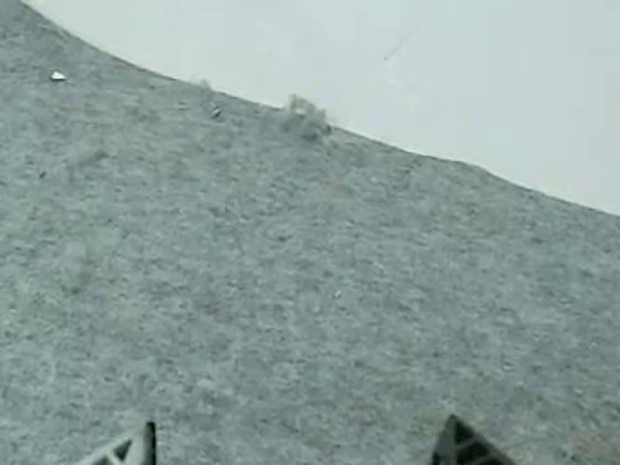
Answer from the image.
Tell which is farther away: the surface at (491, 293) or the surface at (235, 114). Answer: The surface at (235, 114) is more distant.
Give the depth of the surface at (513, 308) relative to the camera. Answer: 327 mm or so.
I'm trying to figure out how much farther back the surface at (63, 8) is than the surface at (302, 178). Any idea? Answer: Roughly 78 mm farther from the camera.
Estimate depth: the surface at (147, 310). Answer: It's about 296 mm away.
